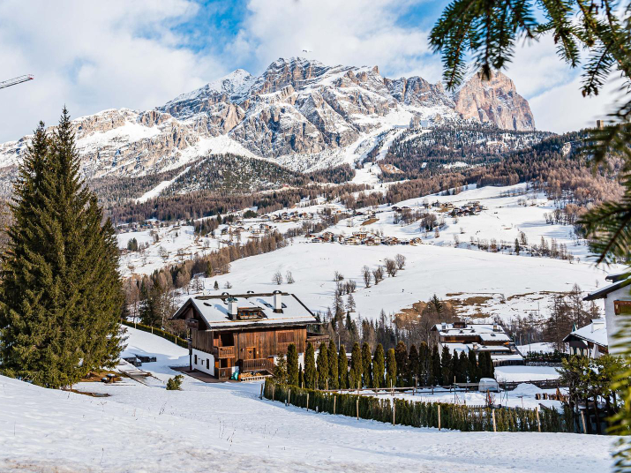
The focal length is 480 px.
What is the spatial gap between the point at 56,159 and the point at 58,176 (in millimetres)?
778

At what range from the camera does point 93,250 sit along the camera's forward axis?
72.4ft

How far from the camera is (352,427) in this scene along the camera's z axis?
59.1 feet

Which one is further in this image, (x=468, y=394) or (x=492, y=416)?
(x=468, y=394)

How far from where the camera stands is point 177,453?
29.5ft

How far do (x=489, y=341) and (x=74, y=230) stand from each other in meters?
51.5

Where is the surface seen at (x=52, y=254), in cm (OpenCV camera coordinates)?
(-1118, 77, 2055)

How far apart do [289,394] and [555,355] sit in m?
35.8

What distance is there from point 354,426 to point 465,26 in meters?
19.0

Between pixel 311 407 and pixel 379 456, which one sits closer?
pixel 379 456

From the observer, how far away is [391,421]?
66.2ft

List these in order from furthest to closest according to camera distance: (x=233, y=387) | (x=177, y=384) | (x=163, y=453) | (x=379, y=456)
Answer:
(x=233, y=387)
(x=177, y=384)
(x=379, y=456)
(x=163, y=453)

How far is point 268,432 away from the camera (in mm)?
15203

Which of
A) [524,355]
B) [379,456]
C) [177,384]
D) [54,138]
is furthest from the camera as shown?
[524,355]

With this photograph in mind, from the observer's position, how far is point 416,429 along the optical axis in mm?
18620

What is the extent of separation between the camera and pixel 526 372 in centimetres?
4177

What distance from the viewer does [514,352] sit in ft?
188

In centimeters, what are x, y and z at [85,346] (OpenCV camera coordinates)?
(-1047, 500, 2198)

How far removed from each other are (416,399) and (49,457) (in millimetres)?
22681

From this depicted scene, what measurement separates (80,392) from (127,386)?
3.85m

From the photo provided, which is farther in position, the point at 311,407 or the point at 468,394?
the point at 468,394

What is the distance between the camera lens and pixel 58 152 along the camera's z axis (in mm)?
21634

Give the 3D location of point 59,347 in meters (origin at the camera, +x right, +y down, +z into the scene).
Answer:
(-10.67, 4.62, 20.16)
